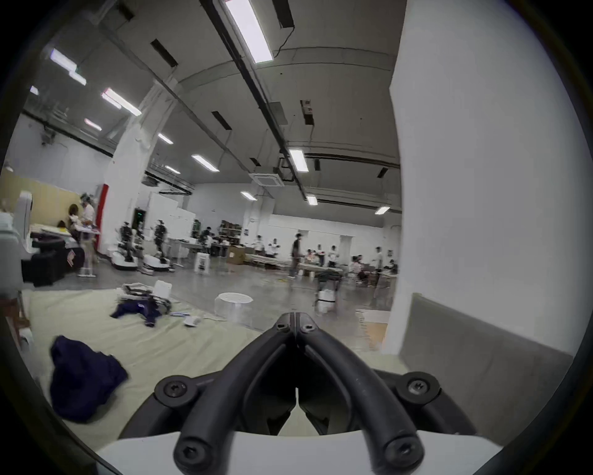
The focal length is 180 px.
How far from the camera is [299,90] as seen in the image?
389.8 cm

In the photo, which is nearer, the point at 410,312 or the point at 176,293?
the point at 410,312

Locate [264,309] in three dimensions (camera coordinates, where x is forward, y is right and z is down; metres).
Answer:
(2.726, -0.524, 1.179)

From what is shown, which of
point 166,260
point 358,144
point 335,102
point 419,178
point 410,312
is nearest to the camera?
point 410,312

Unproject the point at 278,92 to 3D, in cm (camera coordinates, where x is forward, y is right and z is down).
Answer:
(402.7, -52.8, -430.7)

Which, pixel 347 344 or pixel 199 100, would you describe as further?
pixel 199 100

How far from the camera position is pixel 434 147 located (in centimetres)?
76.1

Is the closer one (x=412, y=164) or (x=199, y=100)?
(x=412, y=164)

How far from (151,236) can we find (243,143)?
559.2cm

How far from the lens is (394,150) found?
551.6 cm

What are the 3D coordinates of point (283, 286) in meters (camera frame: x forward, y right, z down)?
(4.818, -0.371, 1.355)

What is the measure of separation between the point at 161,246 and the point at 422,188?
15.887ft

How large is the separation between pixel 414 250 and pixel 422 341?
0.654 metres

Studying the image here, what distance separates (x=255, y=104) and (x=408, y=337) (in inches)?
254.60

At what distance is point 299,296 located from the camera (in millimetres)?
3992

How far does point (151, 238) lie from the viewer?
10.969 ft

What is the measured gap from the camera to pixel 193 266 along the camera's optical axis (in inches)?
197.03

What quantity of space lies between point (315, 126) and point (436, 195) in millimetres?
5896

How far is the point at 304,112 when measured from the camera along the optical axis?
4807mm

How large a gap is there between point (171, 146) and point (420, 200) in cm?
1022.1

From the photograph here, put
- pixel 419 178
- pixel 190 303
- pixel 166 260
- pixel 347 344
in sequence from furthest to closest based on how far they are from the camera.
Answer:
1. pixel 166 260
2. pixel 190 303
3. pixel 347 344
4. pixel 419 178

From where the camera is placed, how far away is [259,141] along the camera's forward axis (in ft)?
21.848

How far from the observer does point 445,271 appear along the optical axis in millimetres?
639
